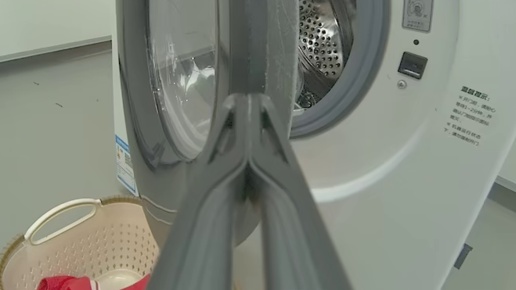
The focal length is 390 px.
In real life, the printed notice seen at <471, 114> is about 1.7 in long.
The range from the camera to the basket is 22.9 in.
